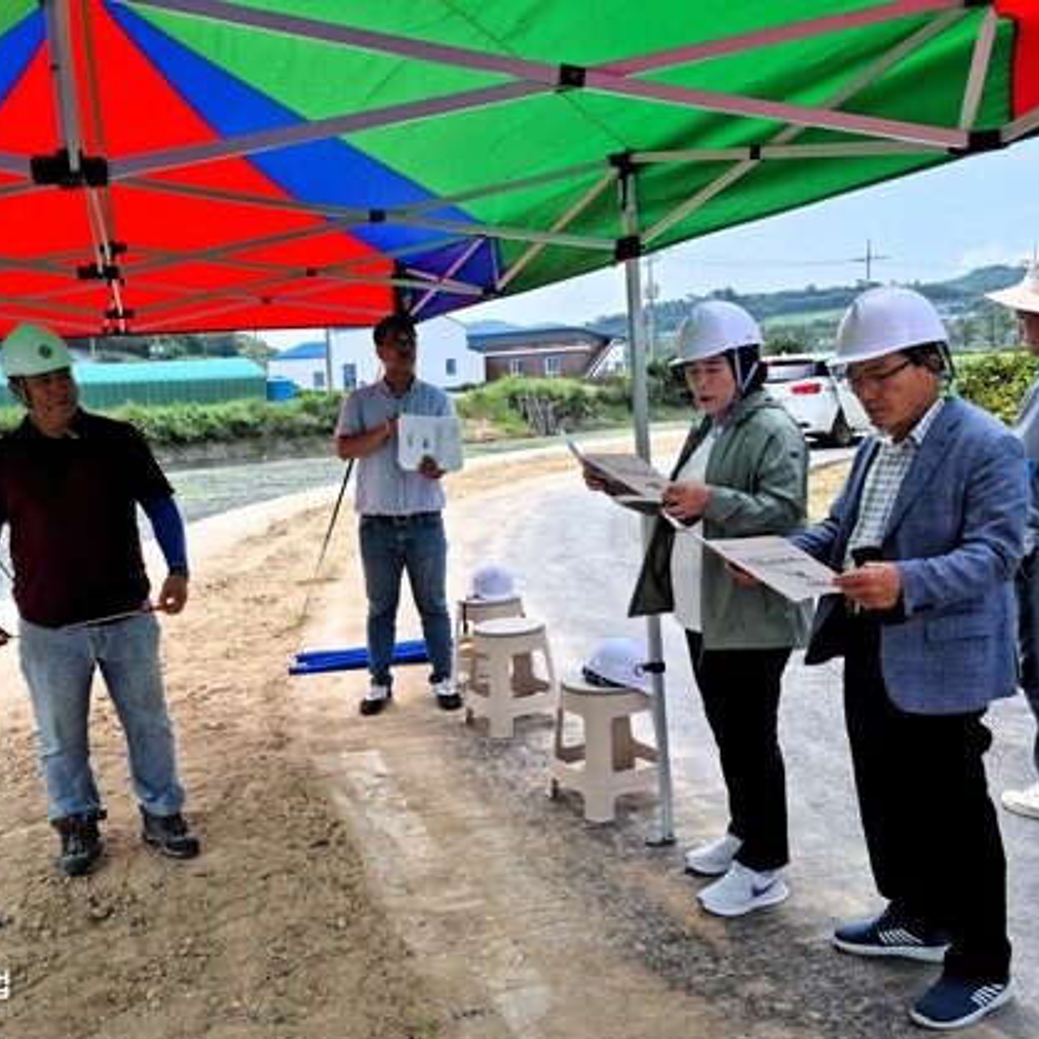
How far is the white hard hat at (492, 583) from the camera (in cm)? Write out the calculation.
Edges: (468, 588), (516, 588)
Actual size ≈ 27.0 cm
Size in pixels = 516 − 468 = 48 px
Focal length ≈ 1000 px
Distance = focal length × actual size ÷ size in pixels = 1000 × 27.0 ÷ 48 = 562.5 cm
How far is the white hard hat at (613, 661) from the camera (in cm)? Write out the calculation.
Edges: (582, 673), (650, 673)
Actual size ≈ 25.9 cm
Size in pixels = 650 − 582 = 68 px
Distance = focal length × actual size ÷ size in pixels = 1000 × 25.9 ÷ 68 = 380.9 cm
